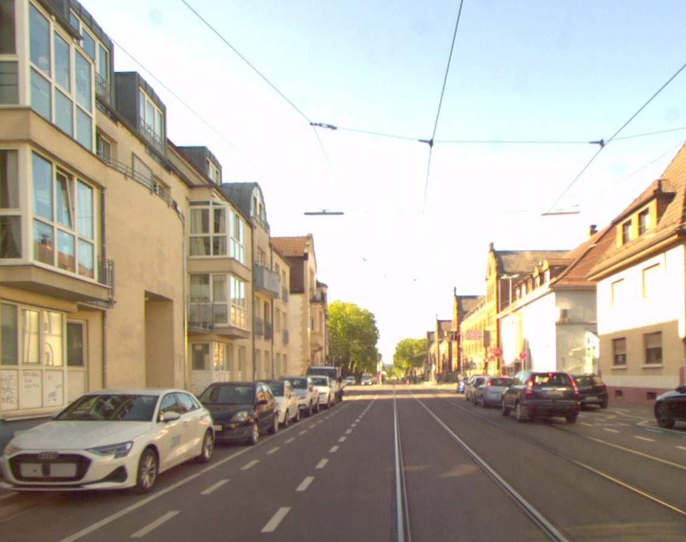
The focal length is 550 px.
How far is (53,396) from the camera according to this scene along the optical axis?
11923mm

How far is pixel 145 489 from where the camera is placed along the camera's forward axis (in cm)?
748

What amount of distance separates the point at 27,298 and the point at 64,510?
530 cm

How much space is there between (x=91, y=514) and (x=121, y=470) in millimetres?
726

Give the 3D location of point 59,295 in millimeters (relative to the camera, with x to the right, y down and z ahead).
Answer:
(-5303, 562, 11130)

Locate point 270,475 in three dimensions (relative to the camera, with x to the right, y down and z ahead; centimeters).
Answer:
(-121, 346, 904)

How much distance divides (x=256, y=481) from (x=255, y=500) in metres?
1.36

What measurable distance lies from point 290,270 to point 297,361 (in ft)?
30.5

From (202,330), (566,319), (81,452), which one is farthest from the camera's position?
(566,319)

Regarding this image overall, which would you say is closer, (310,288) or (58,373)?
(58,373)

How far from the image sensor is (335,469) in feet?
31.4

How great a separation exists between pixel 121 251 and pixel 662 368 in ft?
67.8

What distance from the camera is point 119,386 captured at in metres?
15.1

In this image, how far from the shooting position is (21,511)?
7147 mm

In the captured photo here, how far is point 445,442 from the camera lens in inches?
507

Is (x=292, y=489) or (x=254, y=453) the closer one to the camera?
(x=292, y=489)

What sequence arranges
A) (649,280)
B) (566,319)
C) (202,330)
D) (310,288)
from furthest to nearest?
(310,288) → (566,319) → (649,280) → (202,330)

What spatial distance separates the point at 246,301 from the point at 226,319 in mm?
1708

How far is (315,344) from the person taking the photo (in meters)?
45.8

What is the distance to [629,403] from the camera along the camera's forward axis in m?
24.8

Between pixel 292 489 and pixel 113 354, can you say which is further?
pixel 113 354

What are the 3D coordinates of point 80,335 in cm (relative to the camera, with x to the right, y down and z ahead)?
(-640, 169, 1428)

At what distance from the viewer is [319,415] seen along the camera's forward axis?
2307 centimetres
